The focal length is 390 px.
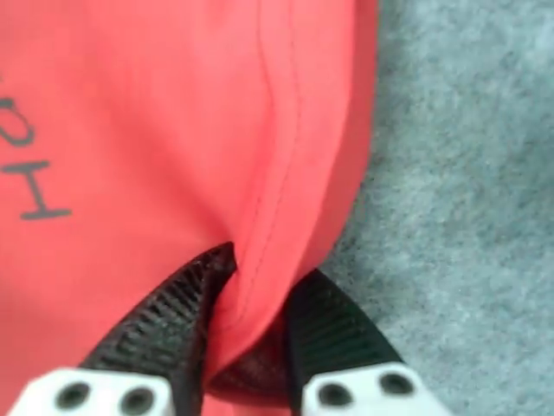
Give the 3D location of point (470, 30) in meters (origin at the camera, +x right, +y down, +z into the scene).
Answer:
(0.042, -0.037, 0.084)

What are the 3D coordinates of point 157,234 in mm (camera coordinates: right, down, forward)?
(-36, 9, 124)

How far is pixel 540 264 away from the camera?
0.358ft

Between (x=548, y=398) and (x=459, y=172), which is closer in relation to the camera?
(x=459, y=172)

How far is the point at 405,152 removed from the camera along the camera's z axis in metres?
0.097

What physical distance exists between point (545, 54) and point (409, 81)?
0.029 meters

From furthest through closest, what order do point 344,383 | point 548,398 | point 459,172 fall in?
point 548,398, point 459,172, point 344,383

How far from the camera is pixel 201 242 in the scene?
12.5 centimetres

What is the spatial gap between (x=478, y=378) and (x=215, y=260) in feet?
0.313

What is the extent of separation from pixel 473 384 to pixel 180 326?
0.103 m

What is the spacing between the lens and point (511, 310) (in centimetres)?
11.7

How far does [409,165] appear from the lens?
9.8 cm

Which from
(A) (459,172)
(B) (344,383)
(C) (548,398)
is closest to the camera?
(B) (344,383)

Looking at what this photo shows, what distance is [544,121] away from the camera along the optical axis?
0.092 meters

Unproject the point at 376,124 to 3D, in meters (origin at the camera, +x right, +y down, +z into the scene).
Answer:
(0.025, -0.019, 0.094)

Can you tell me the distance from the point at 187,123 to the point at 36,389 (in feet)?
0.227

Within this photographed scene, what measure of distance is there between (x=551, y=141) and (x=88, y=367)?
0.115 metres

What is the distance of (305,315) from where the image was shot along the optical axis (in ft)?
0.319

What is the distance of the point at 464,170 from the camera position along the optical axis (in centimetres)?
9.8

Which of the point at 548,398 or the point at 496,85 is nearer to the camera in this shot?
the point at 496,85

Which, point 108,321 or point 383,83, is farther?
point 108,321

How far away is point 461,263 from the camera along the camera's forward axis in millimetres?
110

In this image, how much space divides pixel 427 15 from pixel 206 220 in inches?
3.10
